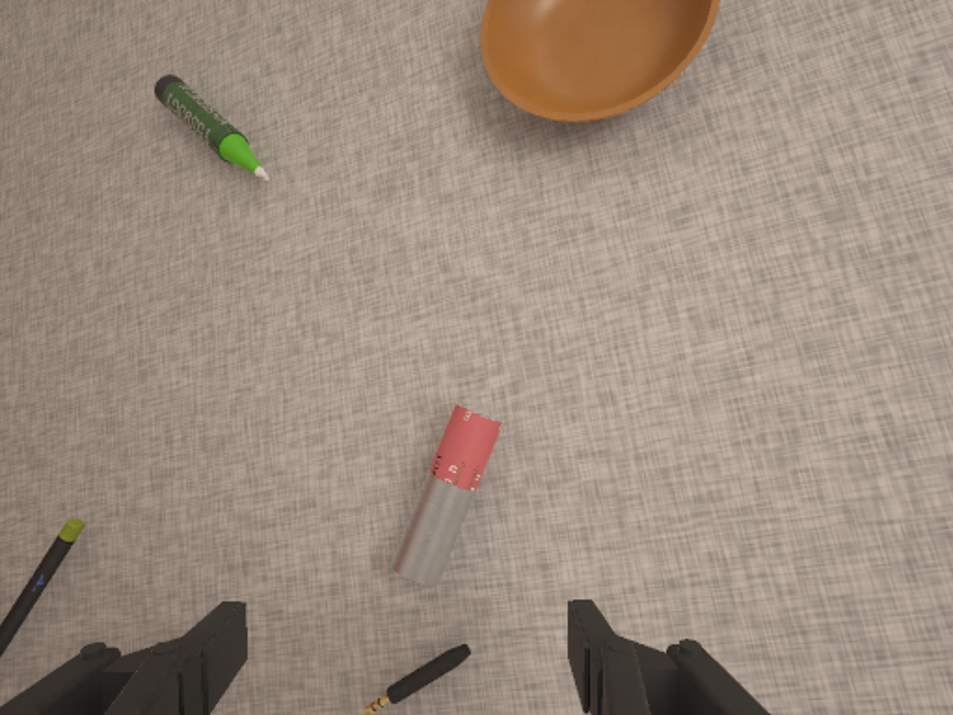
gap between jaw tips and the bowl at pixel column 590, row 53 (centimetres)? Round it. Right now, the bowl at pixel column 590, row 53 is 24 cm from the gripper tips.
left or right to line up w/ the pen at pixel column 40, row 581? The side of the gripper that the pen at pixel column 40, row 581 is on is the left.
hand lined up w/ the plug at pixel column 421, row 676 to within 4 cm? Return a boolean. false
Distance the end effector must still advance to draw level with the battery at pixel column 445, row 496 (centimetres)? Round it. Along the gripper's pointing direction, the battery at pixel column 445, row 496 lies ahead of the fingertips by 8 cm.
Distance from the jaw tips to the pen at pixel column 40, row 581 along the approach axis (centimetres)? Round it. The remaining forward travel before the fingers are even with the pen at pixel column 40, row 581 is 16 cm.
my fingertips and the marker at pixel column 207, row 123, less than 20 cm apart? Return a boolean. false
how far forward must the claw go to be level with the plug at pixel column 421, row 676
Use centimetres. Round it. The approach-axis offset between the TCP and the plug at pixel column 421, row 676 is 8 cm.
